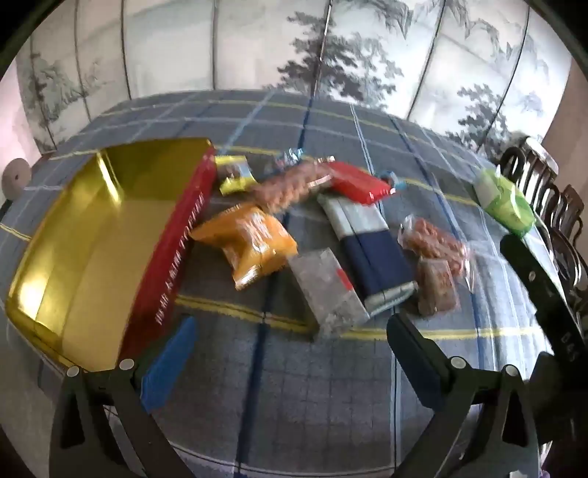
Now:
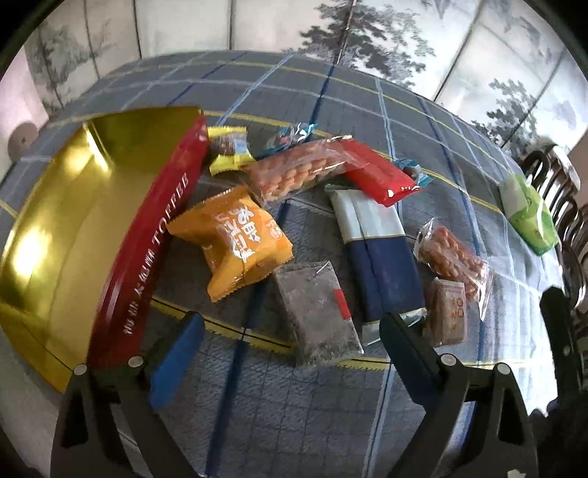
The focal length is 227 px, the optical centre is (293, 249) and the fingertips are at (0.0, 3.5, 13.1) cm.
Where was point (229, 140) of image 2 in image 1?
[234, 165]
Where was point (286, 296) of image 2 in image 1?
[298, 277]
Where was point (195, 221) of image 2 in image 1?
[216, 227]
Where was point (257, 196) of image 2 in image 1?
[264, 207]
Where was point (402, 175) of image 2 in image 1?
[380, 182]
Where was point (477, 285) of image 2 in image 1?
[460, 262]
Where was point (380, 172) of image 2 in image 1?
[361, 182]
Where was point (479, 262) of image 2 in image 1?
[459, 243]
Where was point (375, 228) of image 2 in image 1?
[363, 225]
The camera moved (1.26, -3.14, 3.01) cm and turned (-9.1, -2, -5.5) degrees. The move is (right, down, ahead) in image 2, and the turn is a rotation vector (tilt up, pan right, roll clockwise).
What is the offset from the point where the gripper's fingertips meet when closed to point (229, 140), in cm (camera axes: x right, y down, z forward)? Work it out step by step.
Same point in image 1: (234, 165)
Lens distortion: too large to triangulate
Estimated depth ≈ 17.7 cm
Right of the camera ≈ -5.6 cm
Down from the camera ≈ -9.6 cm
From the fingertips = (right, down, depth) − fingertips = (-5.6, -9.6, 17.7) − (0.0, 3.5, 13.1) = (-5.6, -13.1, 4.6) cm
If I closed now, would that point be between the fingertips? no
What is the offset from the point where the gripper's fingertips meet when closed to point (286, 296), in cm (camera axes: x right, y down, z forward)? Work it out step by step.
Same point in image 1: (298, 277)
Lens distortion: small
Without the rotation = (298, 277) rotated by (9.1, 2, 5.5) degrees = (305, 242)
Shift in y = 242 − 296 = -54 px
Pixels from centre = 242 − 249 = -7 px
Depth = (focal length × move down − pixels from centre × move ahead) / shift = (227 × (-3.14) − (-7) × 3.01) / (-54) = (-712.78 − (-21.07)) / (-54) = -691.71 / (-54) = 12.8 cm
Right of the camera = (x − centre x) × depth / focal length = (286 − 293) × 12.8 / 227 = -0.4 cm
Down from the camera = (y − centre y) × depth / focal length = (296 − 249) × 12.8 / 227 = 2.7 cm
From the fingertips = (right, down, depth) − fingertips = (-0.4, 2.7, 12.8) − (0.0, 3.5, 13.1) = (-0.4, -0.8, -0.3) cm
If I closed now, would that point be between the fingertips? yes
